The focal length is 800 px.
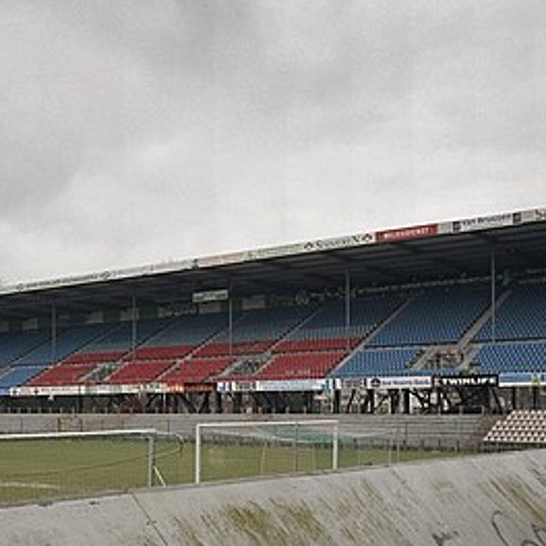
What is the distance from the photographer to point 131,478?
1699cm

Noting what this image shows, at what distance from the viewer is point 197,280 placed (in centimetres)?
4425

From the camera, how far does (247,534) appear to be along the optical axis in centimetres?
302

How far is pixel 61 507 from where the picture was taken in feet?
8.46

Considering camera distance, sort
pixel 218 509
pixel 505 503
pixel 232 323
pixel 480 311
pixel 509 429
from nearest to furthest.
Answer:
pixel 218 509, pixel 505 503, pixel 509 429, pixel 480 311, pixel 232 323

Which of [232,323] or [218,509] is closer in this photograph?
[218,509]

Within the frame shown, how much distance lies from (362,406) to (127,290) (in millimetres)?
15698

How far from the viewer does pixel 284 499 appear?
3419 millimetres

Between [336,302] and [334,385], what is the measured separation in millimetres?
9825

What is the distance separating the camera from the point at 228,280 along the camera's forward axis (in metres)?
44.4

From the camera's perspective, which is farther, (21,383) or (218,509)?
(21,383)

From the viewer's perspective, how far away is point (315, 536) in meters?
3.28

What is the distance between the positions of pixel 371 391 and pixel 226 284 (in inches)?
442

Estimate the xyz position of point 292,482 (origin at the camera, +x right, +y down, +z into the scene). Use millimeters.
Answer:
(92, 951, 3576)

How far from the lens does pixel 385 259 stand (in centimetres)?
3957

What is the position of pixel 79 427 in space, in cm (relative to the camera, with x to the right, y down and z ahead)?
(-941, 745, 3772)

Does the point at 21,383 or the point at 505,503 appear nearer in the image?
the point at 505,503

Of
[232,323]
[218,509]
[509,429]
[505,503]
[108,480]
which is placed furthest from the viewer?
[232,323]

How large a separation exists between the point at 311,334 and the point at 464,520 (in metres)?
38.6

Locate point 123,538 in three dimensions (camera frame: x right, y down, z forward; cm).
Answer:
(-50, 90, 258)

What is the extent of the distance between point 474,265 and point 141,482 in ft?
93.2

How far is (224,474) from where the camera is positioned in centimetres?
1587

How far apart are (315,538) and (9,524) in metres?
1.39
